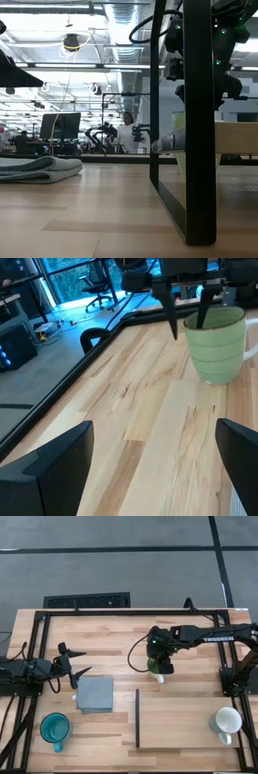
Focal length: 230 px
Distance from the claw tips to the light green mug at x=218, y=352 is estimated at 0.253 meters.
